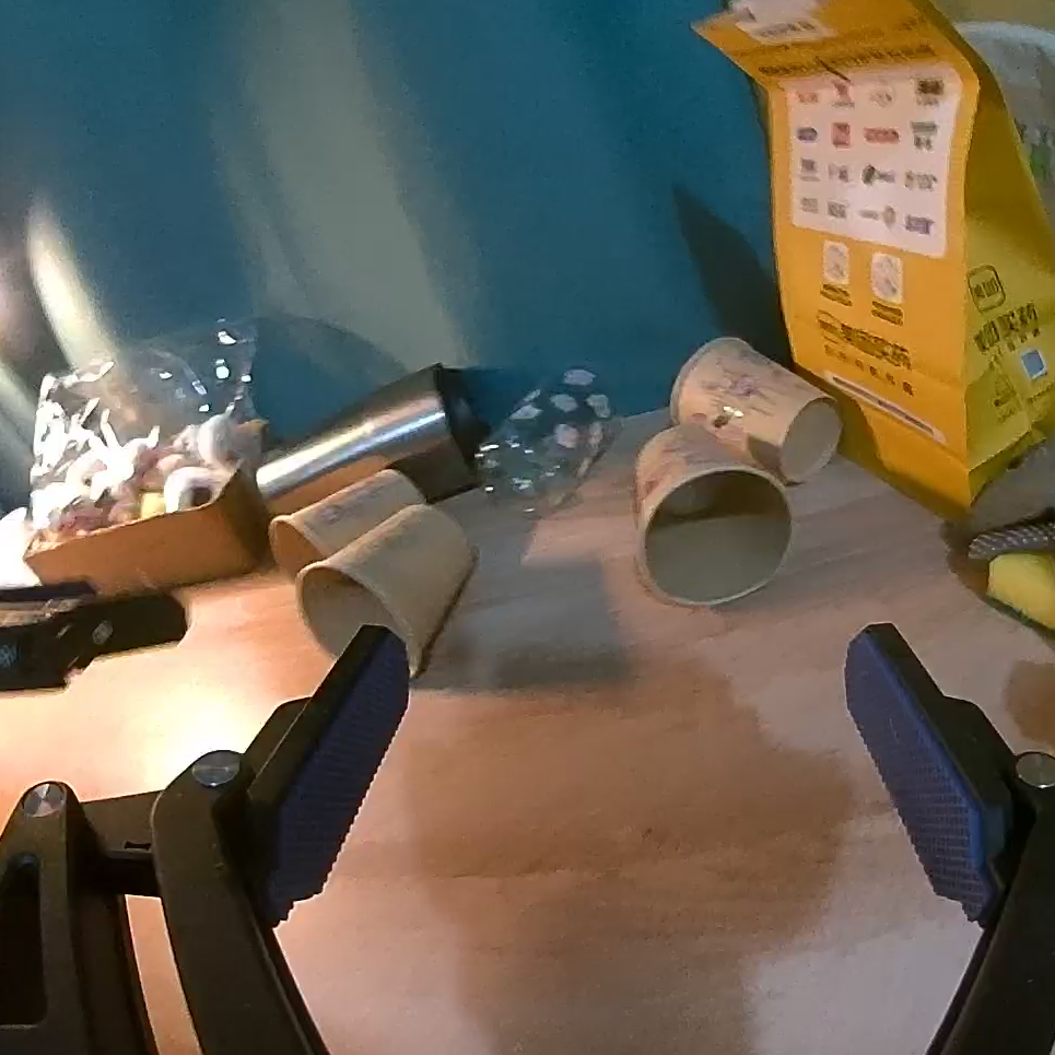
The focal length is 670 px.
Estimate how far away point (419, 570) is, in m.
0.321
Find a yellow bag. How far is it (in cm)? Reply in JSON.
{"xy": [924, 297], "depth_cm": 26.5}
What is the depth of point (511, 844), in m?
0.223
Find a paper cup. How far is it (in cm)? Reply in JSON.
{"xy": [742, 397], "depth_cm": 37.7}
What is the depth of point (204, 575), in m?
0.432
